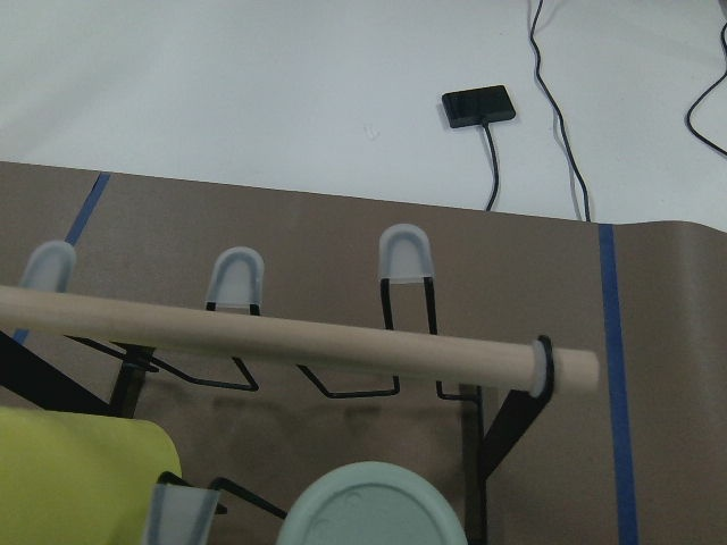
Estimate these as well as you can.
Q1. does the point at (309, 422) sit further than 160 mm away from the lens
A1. yes

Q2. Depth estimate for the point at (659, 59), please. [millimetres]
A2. Looks like 628 mm.

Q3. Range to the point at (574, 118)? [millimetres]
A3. 588 mm from the camera.

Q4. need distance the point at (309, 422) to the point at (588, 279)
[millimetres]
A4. Around 214 mm.

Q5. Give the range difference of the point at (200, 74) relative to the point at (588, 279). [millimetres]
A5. The point at (200, 74) sits 293 mm further back.

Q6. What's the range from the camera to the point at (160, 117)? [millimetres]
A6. Approximately 623 mm.

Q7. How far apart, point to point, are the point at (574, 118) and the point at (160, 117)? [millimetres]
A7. 476 mm or so.

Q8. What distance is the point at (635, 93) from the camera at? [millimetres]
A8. Approximately 602 mm.

